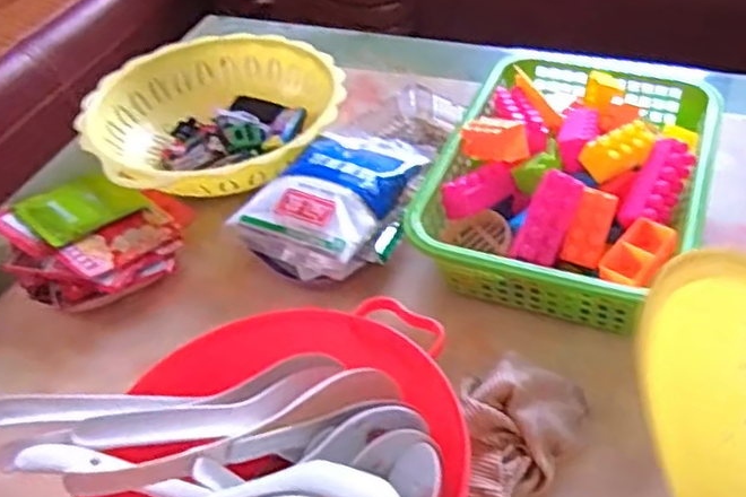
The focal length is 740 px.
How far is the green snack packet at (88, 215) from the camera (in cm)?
63.9
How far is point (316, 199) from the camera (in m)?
0.640
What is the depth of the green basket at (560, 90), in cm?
64.8
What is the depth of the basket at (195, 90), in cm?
75.6
